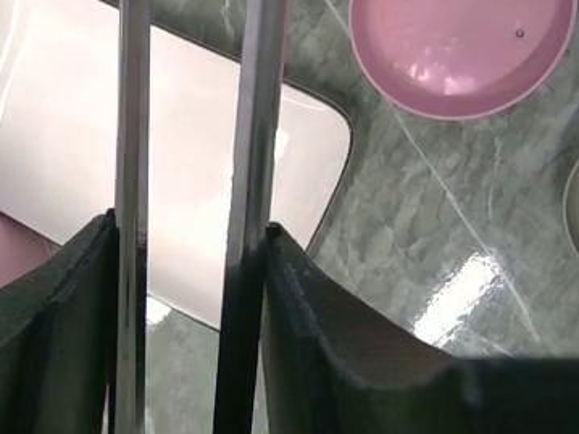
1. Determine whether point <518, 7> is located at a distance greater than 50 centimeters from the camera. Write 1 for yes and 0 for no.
0
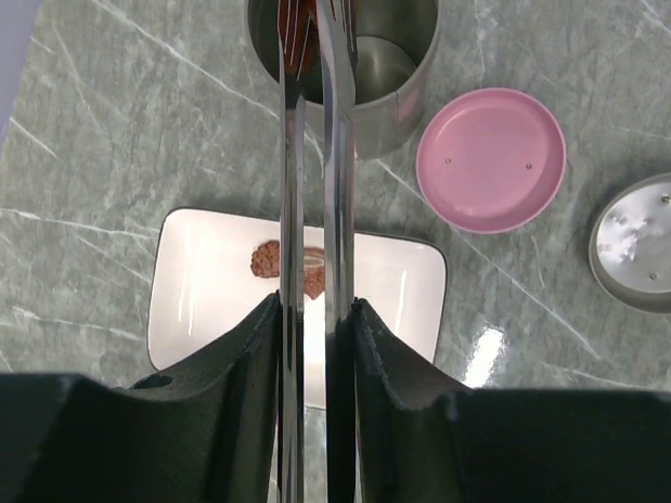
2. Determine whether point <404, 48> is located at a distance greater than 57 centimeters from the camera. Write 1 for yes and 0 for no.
0
